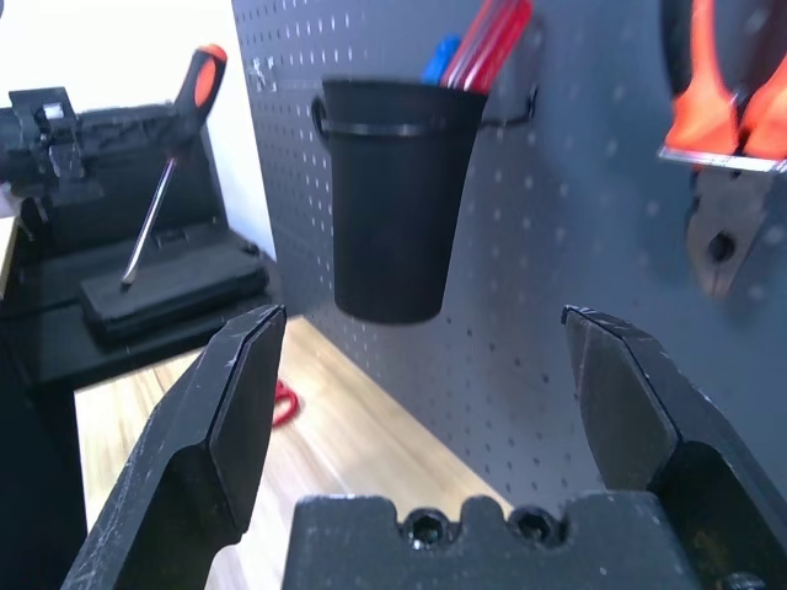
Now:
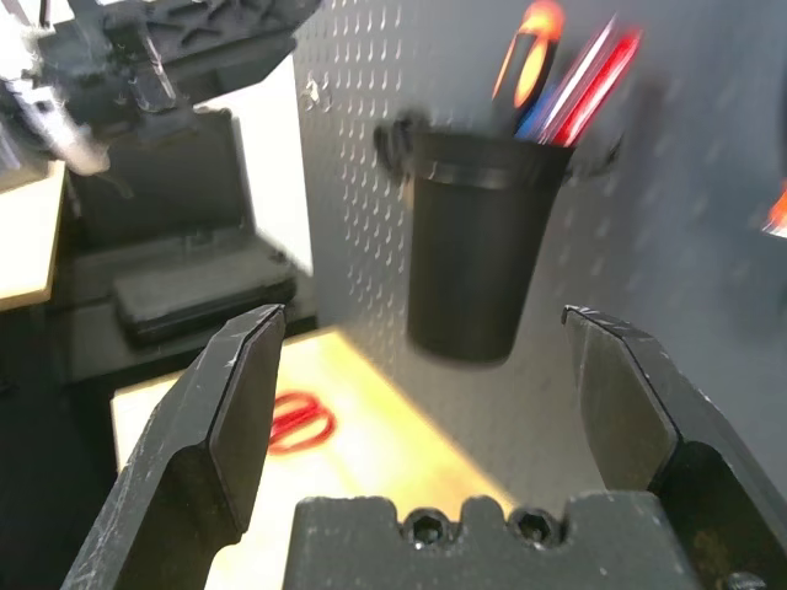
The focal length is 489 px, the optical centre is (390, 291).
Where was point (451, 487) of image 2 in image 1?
[412, 462]
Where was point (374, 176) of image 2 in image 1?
[322, 153]
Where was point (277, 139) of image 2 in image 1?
[240, 130]
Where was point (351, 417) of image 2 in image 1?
[314, 397]
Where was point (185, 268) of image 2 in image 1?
[154, 265]
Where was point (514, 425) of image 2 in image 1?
[467, 389]
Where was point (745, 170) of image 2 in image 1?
[647, 104]
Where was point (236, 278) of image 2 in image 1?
[206, 272]
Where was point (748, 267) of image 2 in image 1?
[657, 202]
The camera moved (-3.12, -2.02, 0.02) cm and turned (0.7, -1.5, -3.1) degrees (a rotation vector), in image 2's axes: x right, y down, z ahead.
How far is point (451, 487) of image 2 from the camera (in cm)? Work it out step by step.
Same point in image 1: (412, 462)
Lens distortion: small
With the camera's turn undone = (412, 462) rotated by (-0.7, 1.5, 3.1) degrees = (415, 470)
Shift in x = 415 − 451 = -36 px
Pixels from centre = 415 − 390 = 25 px
Depth = (focal length × move right − pixels from centre × move ahead) / shift = (489 × (-3.12) − 25 × 0.02) / (-36) = (-1525.68 − 0.5) / (-36) = -1526.18 / (-36) = 42.4 cm
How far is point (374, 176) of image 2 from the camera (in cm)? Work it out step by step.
Same point in image 1: (322, 153)
Lens distortion: small
With the camera's turn undone = (322, 153) rotated by (-0.7, 1.5, 3.1) degrees = (343, 157)
Shift in x = 343 − 374 = -31 px
Pixels from centre = 343 − 390 = -47 px
Depth = (focal length × move right − pixels from centre × move ahead) / shift = (489 × (-3.12) − (-47) × 0.02) / (-31) = (-1525.68 − (-0.94)) / (-31) = -1524.74 / (-31) = 49.2 cm
